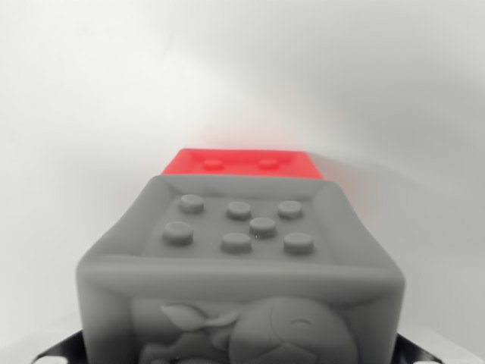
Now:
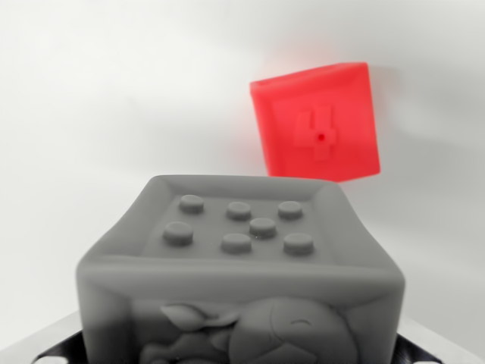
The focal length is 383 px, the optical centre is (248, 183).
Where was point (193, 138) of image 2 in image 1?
[90, 203]
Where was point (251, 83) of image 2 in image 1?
[178, 155]
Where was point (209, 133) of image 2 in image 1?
[114, 201]
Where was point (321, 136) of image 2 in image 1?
hidden
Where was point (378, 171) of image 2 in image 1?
hidden
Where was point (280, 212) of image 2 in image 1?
moved
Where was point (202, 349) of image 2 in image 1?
moved
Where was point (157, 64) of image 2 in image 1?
[55, 95]
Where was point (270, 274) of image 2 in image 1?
moved
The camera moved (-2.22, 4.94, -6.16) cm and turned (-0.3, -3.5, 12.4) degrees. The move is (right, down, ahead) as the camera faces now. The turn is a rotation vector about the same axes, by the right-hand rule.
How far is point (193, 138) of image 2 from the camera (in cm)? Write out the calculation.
Match in image 1: (90, 203)
Lens distortion: small
With the camera's turn undone = (90, 203) rotated by (0.3, 3.5, -12.4) degrees = (124, 231)
Disparity in y = 231 - 138 = 93 px
Pixels from centre = 231 - 183 = 48 px
Depth = (focal length · move down - pixels from centre · move ahead) / disparity = (383 · 4.94 - 48 · (-6.16)) / 93 = (1892.02 - (-295.68)) / 93 = 2187.7 / 93 = 23.5 cm
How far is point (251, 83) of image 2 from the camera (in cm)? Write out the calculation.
Match in image 1: (178, 155)
Lens distortion: small
With the camera's turn undone = (178, 155) rotated by (0.3, 3.5, -12.4) degrees = (197, 166)
Disparity in y = 166 - 83 = 83 px
Pixels from centre = 166 - 183 = -17 px
Depth = (focal length · move down - pixels from centre · move ahead) / disparity = (383 · 4.94 - (-17) · (-6.16)) / 83 = (1892.02 - 104.72) / 83 = 1787.3 / 83 = 21.5 cm
